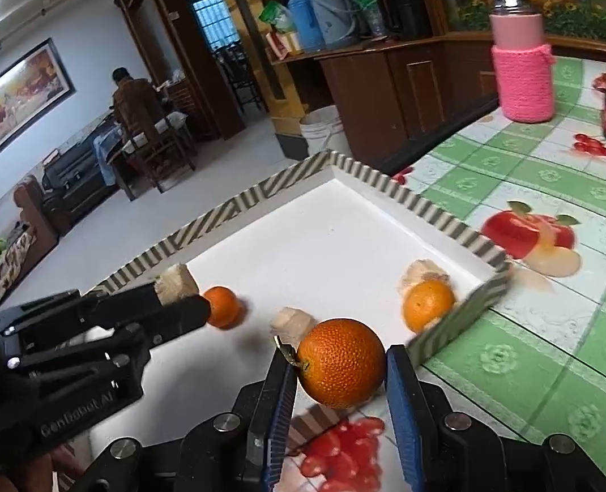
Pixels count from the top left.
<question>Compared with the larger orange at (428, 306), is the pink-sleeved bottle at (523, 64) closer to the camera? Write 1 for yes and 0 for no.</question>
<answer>0</answer>
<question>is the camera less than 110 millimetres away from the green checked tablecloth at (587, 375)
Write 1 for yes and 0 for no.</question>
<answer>0</answer>
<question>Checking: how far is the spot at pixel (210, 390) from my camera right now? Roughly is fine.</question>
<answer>It's 22 centimetres away.</answer>
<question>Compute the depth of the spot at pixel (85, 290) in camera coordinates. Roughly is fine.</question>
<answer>Somewhere near 224 centimetres.</answer>
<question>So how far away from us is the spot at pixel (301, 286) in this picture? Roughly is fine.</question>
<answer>The depth is 27 centimetres.</answer>
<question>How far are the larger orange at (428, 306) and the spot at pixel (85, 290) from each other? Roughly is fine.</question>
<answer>Straight line: 269 centimetres.</answer>
